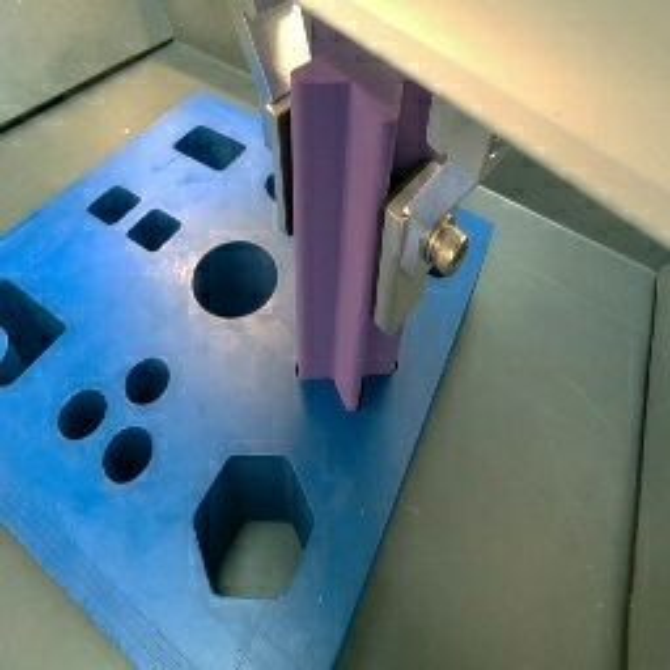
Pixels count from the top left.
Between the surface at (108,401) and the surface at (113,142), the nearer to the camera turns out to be the surface at (108,401).
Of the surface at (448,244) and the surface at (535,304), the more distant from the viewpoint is the surface at (535,304).
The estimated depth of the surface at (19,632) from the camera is 17.1 centimeters.
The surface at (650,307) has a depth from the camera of 28.1 centimeters.
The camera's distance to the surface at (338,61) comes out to 11.1 centimeters.
